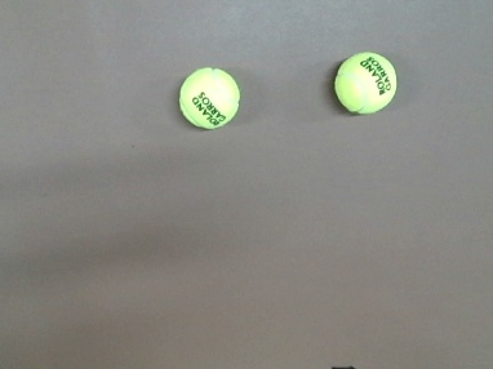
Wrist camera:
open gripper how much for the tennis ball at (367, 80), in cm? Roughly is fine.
7 cm
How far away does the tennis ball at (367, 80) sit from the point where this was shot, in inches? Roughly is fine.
21 in
